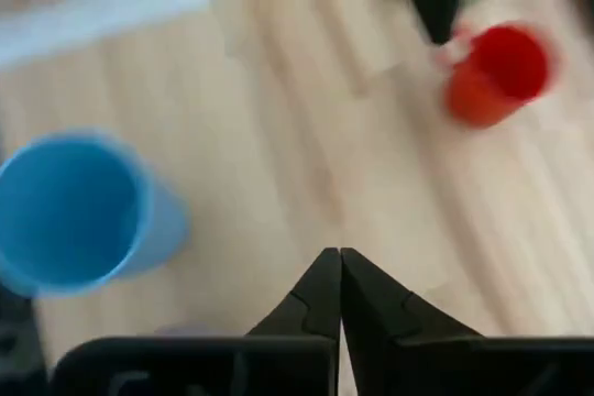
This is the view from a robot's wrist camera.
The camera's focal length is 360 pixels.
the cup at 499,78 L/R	Right
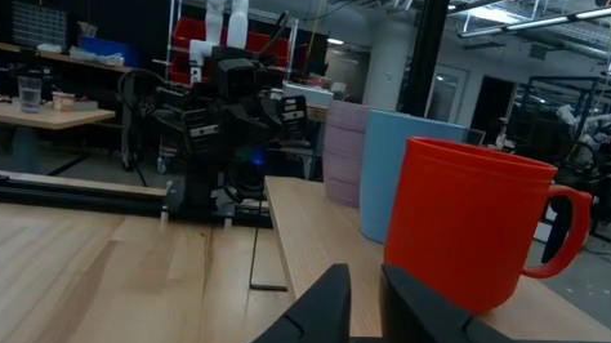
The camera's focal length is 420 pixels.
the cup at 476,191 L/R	Right
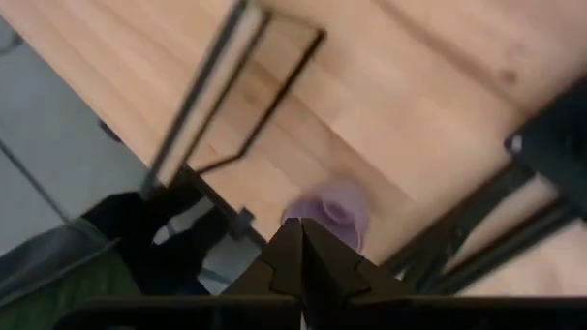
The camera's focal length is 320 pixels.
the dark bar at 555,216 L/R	Right
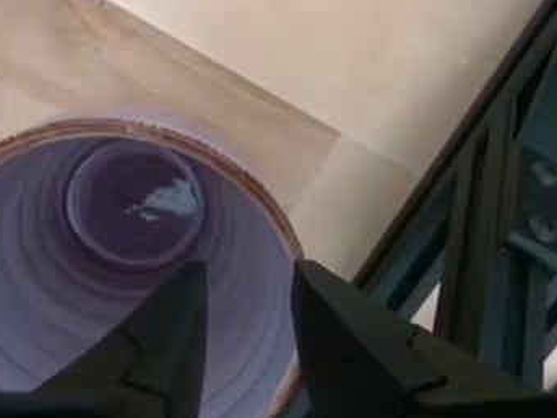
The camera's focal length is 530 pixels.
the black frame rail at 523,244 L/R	Right
